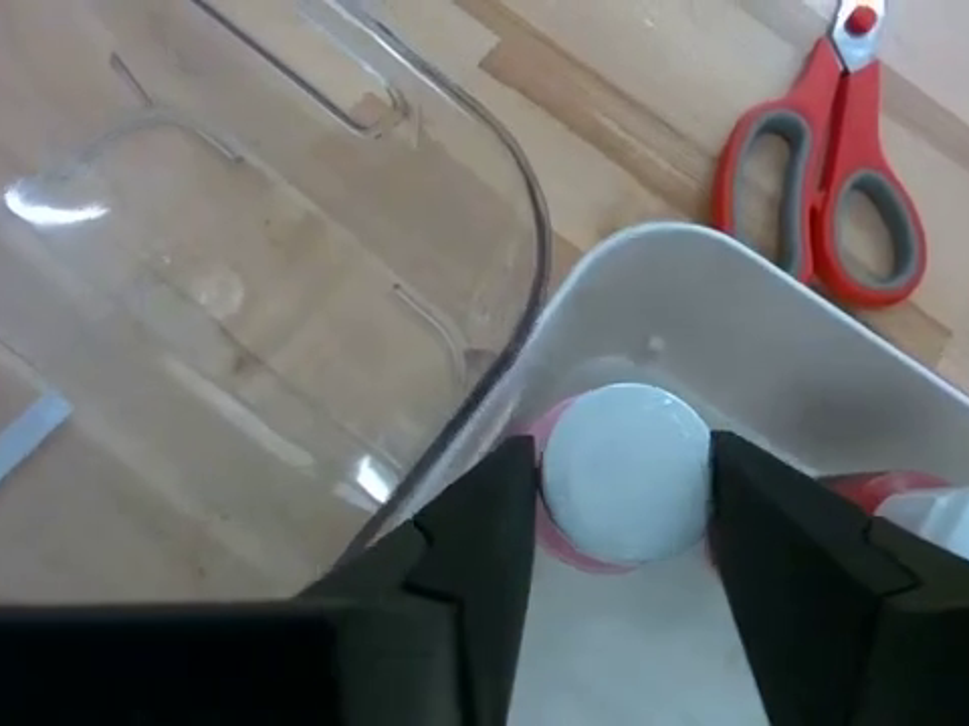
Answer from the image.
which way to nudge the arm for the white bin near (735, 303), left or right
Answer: right
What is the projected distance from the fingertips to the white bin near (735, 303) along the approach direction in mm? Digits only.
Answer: 44
